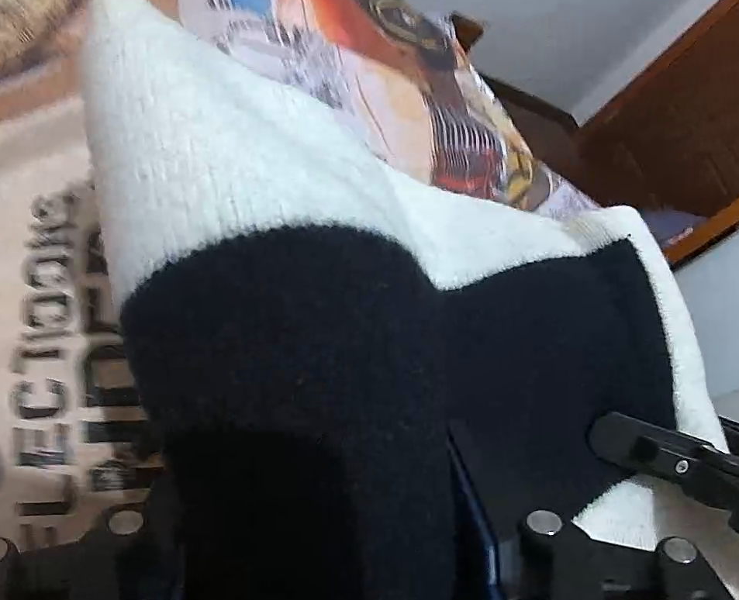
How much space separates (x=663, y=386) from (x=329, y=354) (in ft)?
0.568

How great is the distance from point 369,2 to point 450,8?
1185 millimetres

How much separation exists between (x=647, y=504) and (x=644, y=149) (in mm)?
2132

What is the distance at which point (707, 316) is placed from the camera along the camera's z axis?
1104mm

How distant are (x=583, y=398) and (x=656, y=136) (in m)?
2.126

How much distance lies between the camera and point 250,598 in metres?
0.073

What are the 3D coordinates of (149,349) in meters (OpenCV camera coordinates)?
(-0.040, 0.009, 0.081)

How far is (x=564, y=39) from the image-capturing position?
166.2 cm

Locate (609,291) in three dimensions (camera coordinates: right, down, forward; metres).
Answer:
(0.105, -0.004, 0.189)

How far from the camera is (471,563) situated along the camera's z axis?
79mm

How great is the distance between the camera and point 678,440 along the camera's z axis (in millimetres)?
147

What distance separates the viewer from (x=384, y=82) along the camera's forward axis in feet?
1.059

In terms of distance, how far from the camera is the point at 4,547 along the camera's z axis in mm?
58

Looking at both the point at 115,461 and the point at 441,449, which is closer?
the point at 441,449

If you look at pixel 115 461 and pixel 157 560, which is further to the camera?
pixel 115 461

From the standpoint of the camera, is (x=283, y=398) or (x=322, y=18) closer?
(x=283, y=398)

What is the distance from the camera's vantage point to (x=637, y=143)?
72.16 inches

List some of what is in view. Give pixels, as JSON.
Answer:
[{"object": "wide navy band", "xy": [334, 401]}]
